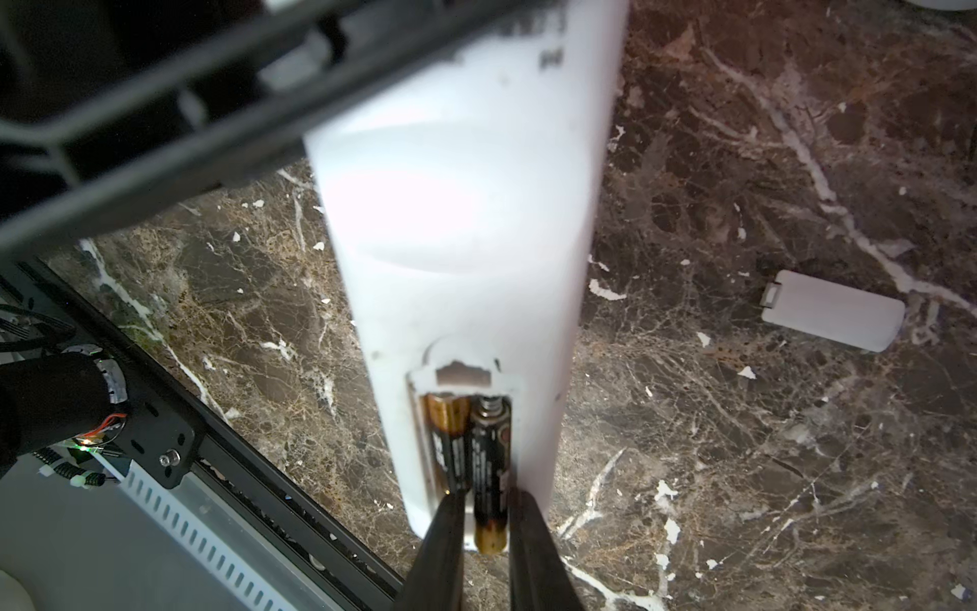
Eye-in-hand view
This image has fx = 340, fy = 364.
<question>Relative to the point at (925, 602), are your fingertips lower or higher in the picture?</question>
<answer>higher</answer>
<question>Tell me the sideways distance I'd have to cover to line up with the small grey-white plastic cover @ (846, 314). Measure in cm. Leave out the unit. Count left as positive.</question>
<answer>-17.9</answer>
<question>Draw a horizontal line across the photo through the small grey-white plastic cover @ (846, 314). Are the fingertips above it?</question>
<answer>no</answer>
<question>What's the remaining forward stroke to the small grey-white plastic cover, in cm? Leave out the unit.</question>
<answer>8.7</answer>
